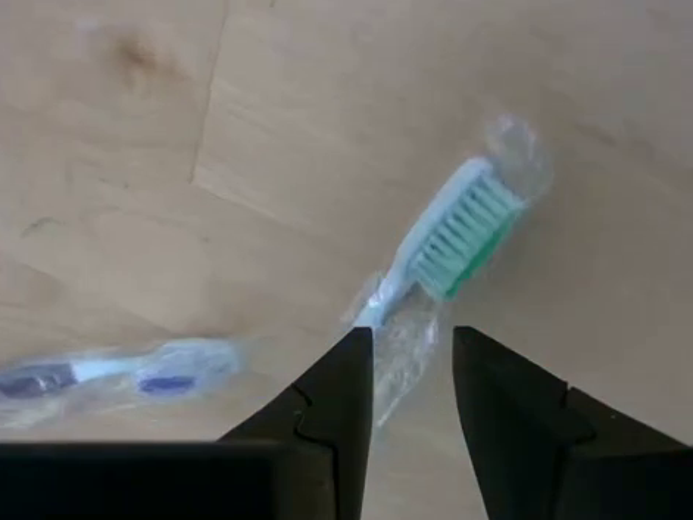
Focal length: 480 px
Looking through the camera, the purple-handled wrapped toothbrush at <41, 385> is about 7 in away.
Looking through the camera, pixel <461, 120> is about 4 in away.
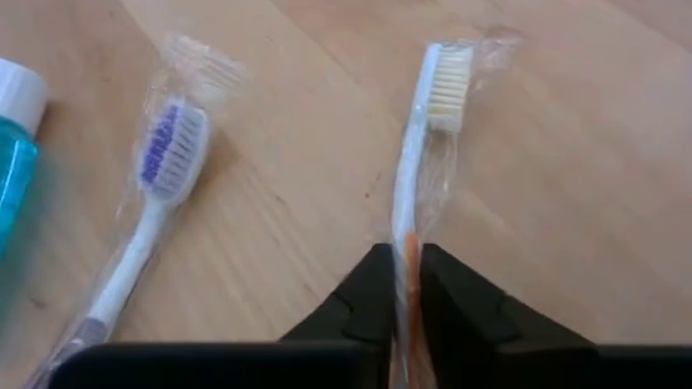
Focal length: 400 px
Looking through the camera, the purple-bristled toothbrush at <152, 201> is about 5 in away.
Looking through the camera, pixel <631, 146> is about 4 in away.
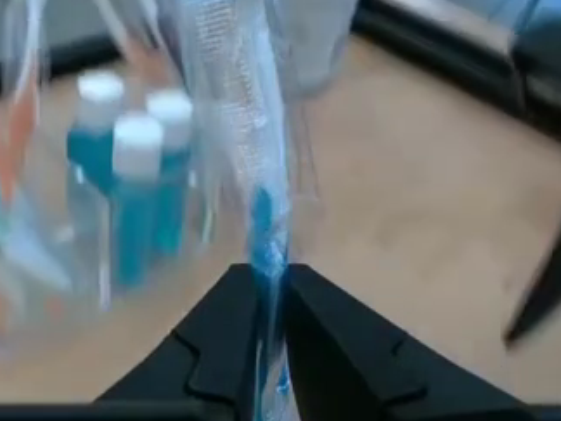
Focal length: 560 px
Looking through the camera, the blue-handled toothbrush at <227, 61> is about 4 in away.
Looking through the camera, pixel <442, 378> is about 3 in away.
